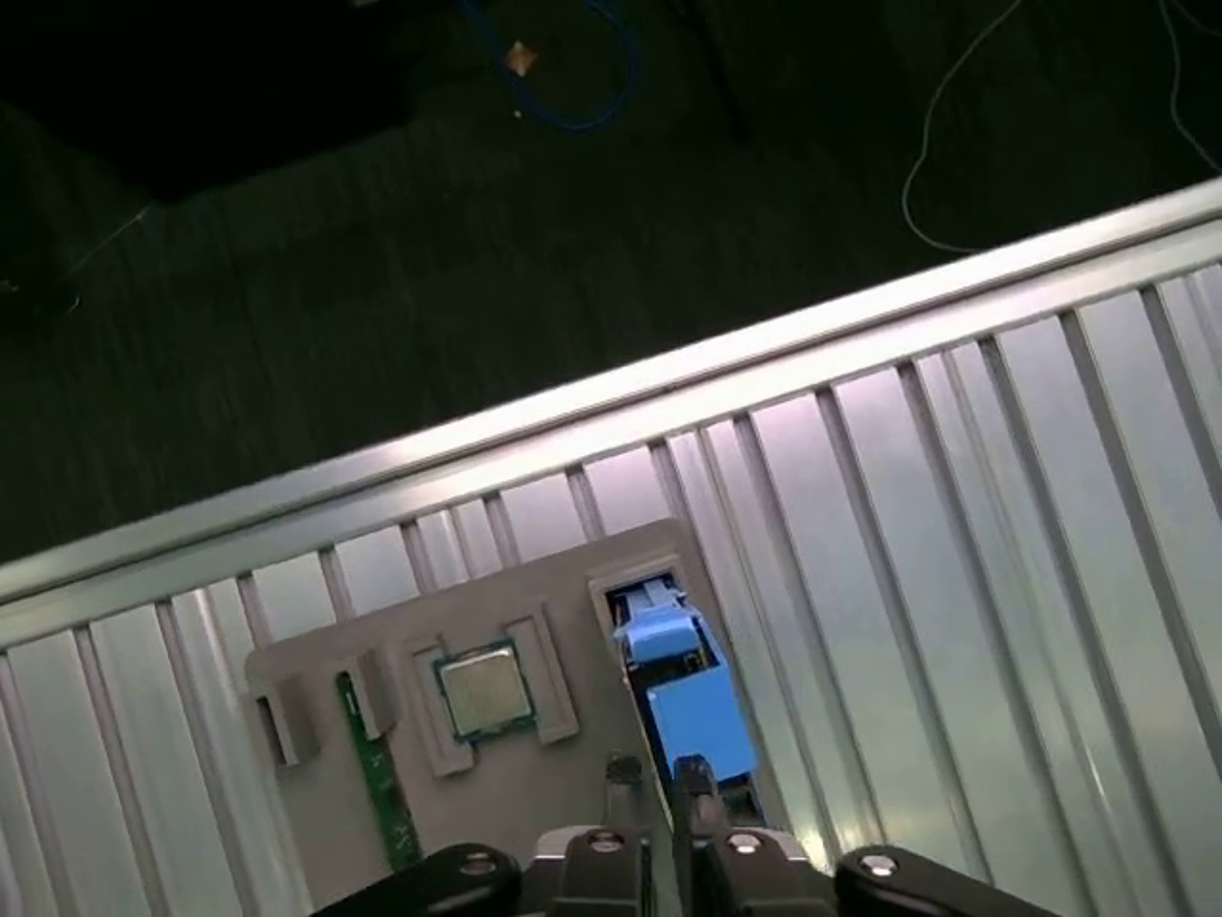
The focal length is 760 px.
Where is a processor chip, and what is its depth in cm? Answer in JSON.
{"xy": [478, 692], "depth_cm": 31.7}
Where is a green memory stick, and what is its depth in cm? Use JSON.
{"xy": [384, 812], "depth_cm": 30.7}
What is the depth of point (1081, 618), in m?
0.338
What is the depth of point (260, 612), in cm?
34.2
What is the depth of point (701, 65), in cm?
118.8
